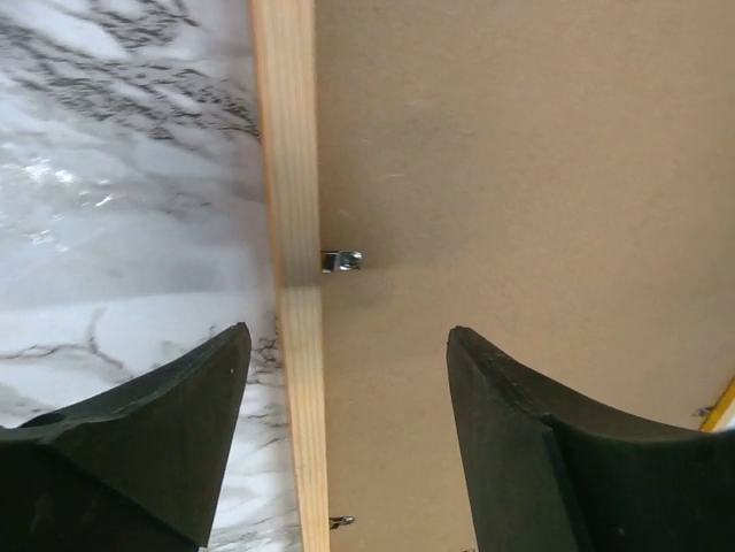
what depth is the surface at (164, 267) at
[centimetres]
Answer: Roughly 15.5 cm from the viewpoint.
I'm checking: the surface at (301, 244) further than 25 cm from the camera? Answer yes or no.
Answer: No
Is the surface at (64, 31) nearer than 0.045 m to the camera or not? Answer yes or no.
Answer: No
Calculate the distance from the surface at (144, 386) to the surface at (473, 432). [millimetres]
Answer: 78 mm
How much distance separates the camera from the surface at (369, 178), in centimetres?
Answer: Somewhere near 16.0 cm.
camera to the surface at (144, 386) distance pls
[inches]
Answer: The depth is 3.6 in.
